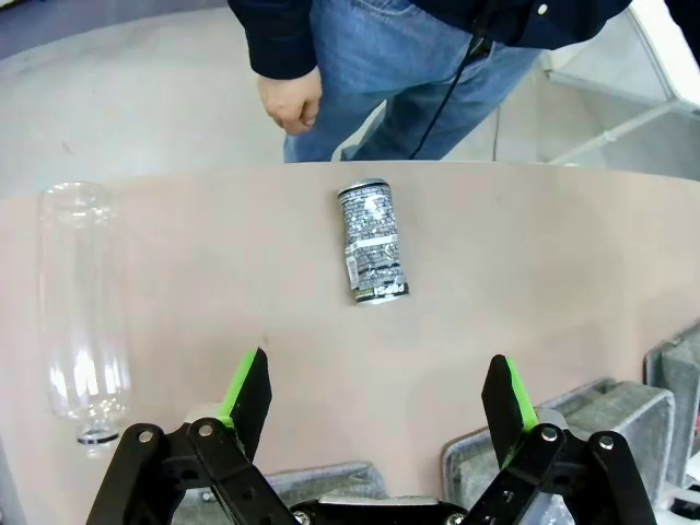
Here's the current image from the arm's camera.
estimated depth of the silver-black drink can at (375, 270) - 0.35 m
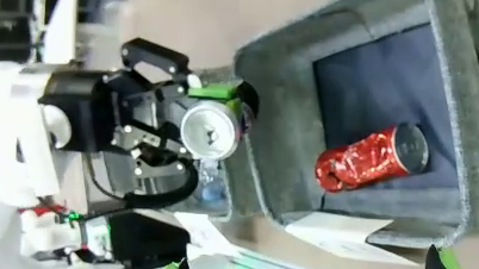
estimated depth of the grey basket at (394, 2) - 0.37 m
